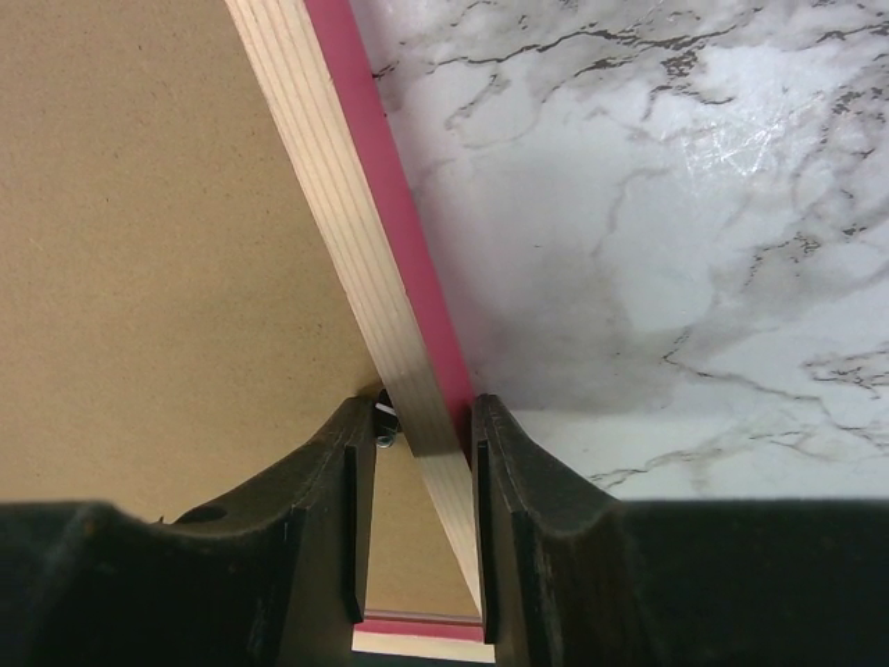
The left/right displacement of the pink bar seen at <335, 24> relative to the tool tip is 0.6 in to the left.
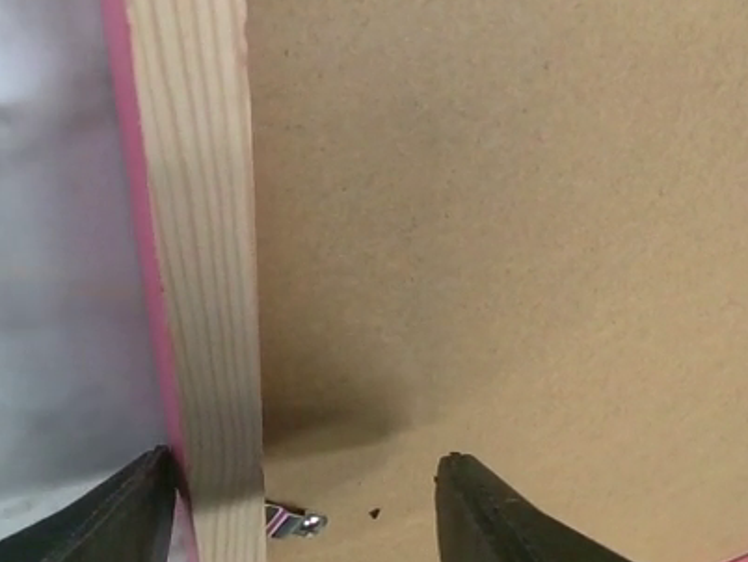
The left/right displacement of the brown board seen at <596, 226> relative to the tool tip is 2.3 in to the right.
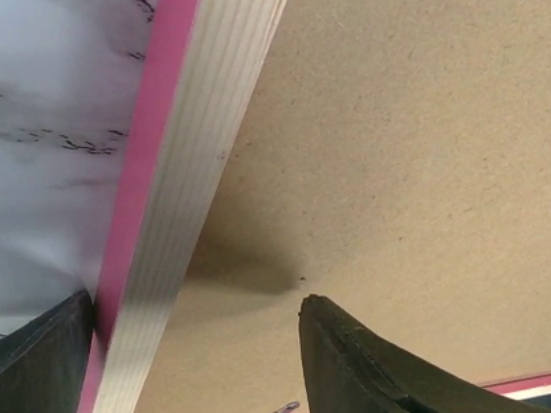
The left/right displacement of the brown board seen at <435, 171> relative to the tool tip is 2.6 in to the right.
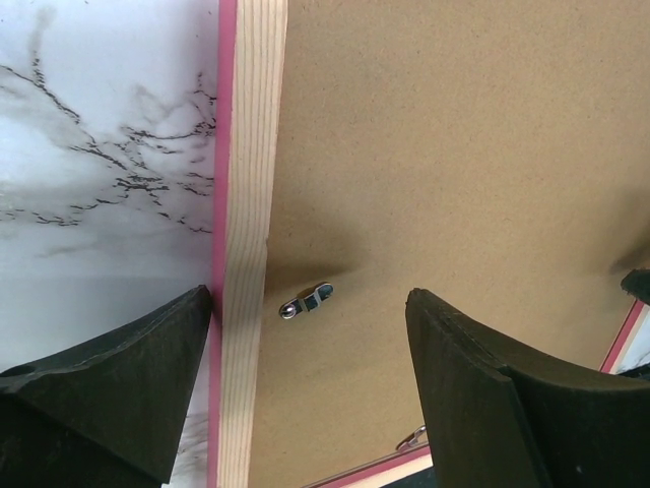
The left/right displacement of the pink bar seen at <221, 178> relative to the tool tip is 1.1 in to the left.
